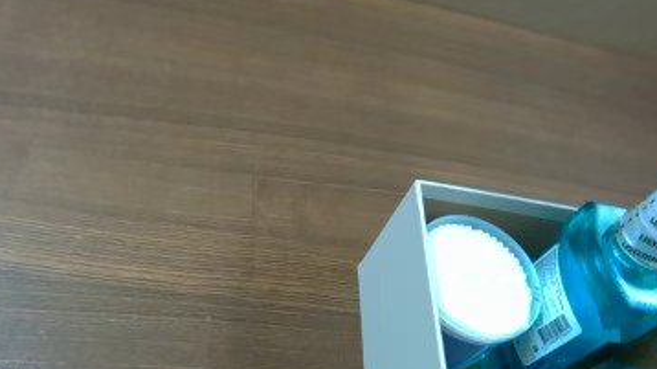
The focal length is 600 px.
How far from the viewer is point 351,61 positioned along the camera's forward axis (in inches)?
22.25

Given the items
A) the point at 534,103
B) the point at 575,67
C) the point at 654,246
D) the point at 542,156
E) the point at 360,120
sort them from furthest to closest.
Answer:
the point at 575,67
the point at 534,103
the point at 542,156
the point at 360,120
the point at 654,246

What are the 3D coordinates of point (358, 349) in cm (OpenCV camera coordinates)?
(1.9, 10.7, 38.6)

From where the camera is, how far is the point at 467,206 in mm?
358

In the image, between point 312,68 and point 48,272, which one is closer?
point 48,272

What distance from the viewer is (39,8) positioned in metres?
0.49

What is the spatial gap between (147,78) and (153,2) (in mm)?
99

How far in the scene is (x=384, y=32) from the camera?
61.0 cm

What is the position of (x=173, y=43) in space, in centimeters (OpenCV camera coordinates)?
(-13.4, -12.2, 51.0)

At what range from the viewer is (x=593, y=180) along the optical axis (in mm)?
563

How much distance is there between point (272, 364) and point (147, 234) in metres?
0.12

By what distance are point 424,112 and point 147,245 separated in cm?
28.4

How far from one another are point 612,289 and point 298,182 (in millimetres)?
228

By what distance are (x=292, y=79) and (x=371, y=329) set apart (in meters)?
0.24

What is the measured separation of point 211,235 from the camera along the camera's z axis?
0.41 meters

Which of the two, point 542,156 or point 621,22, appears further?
point 621,22

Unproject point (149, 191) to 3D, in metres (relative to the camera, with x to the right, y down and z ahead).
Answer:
(-0.125, 0.005, 0.412)

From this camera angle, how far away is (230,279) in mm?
388

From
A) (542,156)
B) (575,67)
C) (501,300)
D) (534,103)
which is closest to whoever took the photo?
(501,300)

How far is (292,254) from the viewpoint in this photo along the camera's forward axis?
415 millimetres

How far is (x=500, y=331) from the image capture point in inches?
12.76

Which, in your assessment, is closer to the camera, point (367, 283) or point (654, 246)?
point (654, 246)

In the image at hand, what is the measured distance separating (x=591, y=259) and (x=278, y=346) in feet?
0.62
